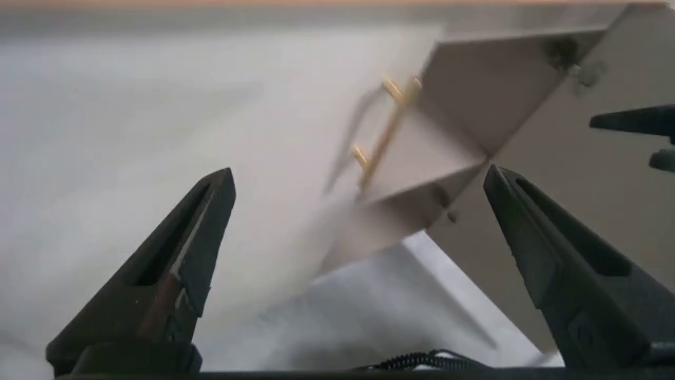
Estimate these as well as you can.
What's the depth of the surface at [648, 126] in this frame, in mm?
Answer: 308 mm
